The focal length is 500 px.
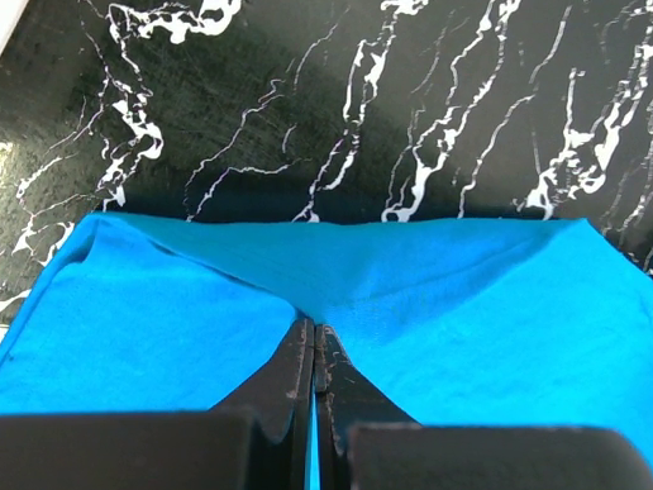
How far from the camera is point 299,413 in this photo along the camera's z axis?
0.08 metres

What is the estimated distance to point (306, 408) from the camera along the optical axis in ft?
0.27

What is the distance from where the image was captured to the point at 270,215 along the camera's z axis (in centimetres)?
28.0

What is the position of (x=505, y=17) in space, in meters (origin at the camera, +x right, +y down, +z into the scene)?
(0.111, -0.141, 0.311)

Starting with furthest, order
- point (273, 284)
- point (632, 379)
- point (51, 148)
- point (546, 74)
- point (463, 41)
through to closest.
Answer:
1. point (632, 379)
2. point (546, 74)
3. point (463, 41)
4. point (273, 284)
5. point (51, 148)

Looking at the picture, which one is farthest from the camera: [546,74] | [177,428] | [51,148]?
[546,74]

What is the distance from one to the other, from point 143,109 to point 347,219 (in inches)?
5.01

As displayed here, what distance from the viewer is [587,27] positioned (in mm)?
337

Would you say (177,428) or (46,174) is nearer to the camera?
(177,428)

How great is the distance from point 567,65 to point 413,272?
0.580 feet

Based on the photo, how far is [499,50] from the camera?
314 mm

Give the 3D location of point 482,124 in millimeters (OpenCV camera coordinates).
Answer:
(100, -77, 322)

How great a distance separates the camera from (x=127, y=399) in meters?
0.27

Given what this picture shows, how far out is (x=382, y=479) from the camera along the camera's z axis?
32 mm

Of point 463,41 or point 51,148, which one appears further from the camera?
point 463,41

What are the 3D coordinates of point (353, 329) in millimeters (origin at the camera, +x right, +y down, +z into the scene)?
(17, 52, 302)

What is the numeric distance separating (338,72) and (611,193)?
24.2cm

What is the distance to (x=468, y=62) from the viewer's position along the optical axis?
308 mm

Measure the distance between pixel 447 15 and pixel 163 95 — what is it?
171mm

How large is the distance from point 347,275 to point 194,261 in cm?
9.0

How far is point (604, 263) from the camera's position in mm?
380

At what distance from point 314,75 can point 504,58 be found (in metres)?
0.13
